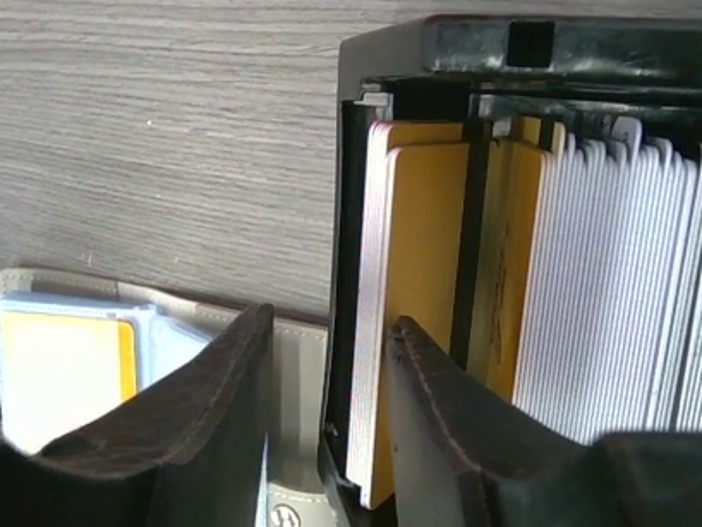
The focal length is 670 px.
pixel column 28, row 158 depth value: 0.262 m
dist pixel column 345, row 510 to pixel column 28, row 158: 0.192 m
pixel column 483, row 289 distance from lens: 0.153 m
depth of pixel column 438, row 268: 0.151 m
